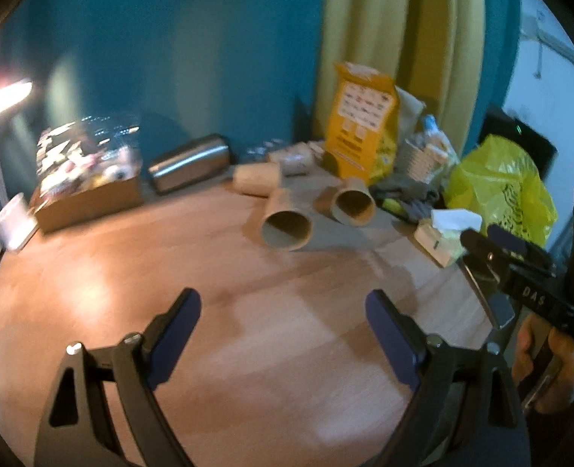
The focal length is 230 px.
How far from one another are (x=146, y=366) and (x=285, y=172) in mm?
446

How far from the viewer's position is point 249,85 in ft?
1.388

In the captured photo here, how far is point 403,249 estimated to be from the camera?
36.6cm

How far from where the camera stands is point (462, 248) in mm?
328

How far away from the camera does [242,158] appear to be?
1.562 feet

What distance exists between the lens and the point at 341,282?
30.6 cm

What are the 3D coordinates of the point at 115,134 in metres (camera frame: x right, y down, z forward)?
(-0.338, -0.195, 0.330)

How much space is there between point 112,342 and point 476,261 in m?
0.598

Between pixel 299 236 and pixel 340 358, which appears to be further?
pixel 299 236

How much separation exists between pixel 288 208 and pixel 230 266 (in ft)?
0.362

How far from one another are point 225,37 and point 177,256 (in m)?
0.420

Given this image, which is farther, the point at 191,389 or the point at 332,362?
the point at 332,362

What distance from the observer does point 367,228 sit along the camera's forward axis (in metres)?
0.397

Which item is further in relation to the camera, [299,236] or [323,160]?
[323,160]

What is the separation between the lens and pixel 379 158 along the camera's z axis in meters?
0.440

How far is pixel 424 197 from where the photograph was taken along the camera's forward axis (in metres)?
0.377

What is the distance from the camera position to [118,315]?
8.56 inches

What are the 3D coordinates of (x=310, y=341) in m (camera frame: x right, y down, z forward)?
(0.027, 0.122, 0.241)

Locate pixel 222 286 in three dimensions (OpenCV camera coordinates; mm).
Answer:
(-81, 67, 280)

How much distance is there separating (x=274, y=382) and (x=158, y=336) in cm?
17.5

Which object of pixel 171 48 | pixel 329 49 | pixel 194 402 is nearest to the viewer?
pixel 194 402

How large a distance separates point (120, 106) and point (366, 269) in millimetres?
541

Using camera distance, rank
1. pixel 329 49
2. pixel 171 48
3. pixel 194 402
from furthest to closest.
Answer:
pixel 329 49 > pixel 171 48 > pixel 194 402
